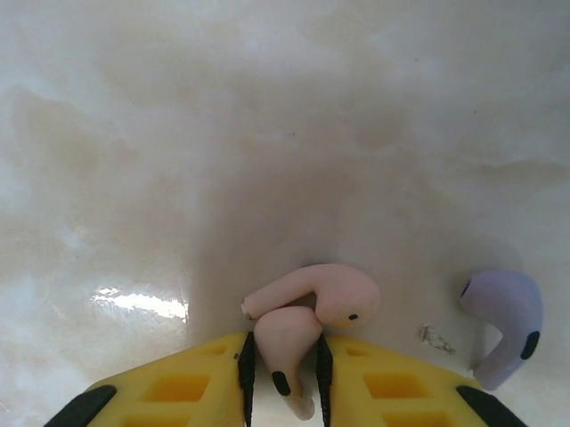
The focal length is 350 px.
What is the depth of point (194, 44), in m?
0.078
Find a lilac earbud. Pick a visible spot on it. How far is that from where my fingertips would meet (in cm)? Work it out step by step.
Where the fingertips would meet: at (287, 349), depth ≈ 9.3 cm
Lilac earbud: at (502, 315), depth ≈ 7.8 cm
Ahead = object depth − fingertip depth = 7.8 − 9.3 = -1.5 cm
Right of the fingertips ≈ 4.8 cm
Down from the fingertips ≈ -1.3 cm
Distance = √(ahead² + right² + down²) = √((-1.5)² + 4.8² + (-1.3)²) = 5.2 cm
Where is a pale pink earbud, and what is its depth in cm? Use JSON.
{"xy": [286, 343], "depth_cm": 8.3}
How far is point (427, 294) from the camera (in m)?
0.088
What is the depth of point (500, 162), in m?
0.081
